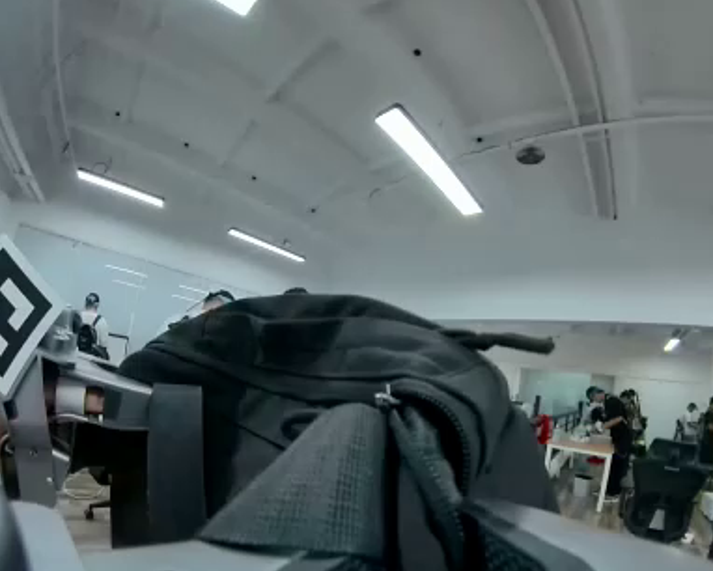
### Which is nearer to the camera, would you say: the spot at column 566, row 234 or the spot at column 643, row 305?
The spot at column 643, row 305

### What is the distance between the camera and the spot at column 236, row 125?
Approx. 3.42 metres

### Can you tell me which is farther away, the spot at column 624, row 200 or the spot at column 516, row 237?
The spot at column 516, row 237

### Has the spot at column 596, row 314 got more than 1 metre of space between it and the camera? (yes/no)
Yes

